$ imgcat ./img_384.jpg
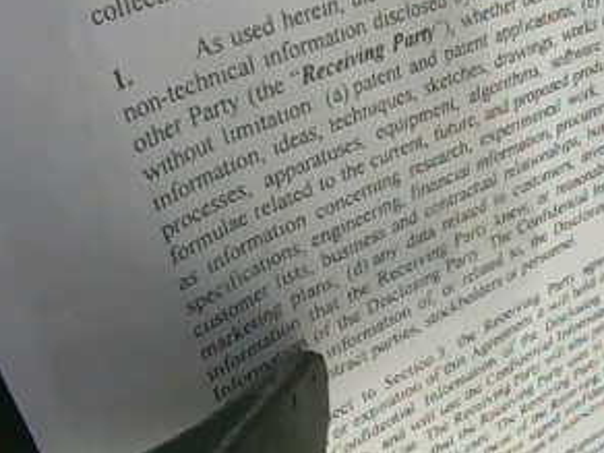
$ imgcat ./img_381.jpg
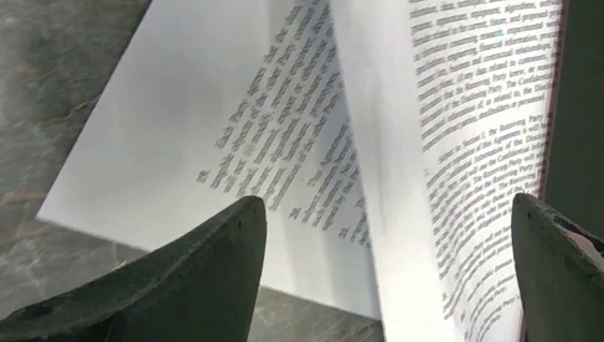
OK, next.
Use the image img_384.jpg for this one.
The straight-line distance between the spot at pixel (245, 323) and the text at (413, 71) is 4.9 centimeters.
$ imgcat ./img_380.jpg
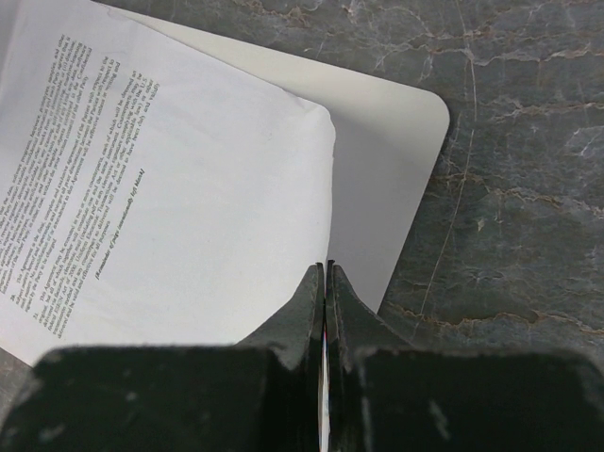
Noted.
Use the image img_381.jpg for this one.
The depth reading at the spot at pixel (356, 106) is 18.0 centimeters.
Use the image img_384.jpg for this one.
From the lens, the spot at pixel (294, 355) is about 14.5 centimeters away.
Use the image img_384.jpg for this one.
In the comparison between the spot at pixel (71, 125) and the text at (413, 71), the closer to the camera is the spot at pixel (71, 125).
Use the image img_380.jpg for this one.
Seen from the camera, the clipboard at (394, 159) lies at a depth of 17.9 centimeters.
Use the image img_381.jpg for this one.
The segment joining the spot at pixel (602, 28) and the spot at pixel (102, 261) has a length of 20.7 centimeters.
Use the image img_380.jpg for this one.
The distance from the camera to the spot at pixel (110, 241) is 23.6 centimeters.
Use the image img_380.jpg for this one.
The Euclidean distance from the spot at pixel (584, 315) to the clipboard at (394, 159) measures 9.9 centimeters.
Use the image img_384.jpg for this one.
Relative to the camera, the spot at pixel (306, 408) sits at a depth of 13.8 centimeters.
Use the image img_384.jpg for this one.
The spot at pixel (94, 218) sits 12.7 centimeters from the camera.
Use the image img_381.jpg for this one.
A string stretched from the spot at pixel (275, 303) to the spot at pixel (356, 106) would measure 7.4 centimeters.
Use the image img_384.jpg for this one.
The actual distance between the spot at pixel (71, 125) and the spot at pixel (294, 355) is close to 4.9 centimeters.
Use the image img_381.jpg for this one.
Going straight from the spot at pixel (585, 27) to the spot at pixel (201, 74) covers 15.5 centimeters.
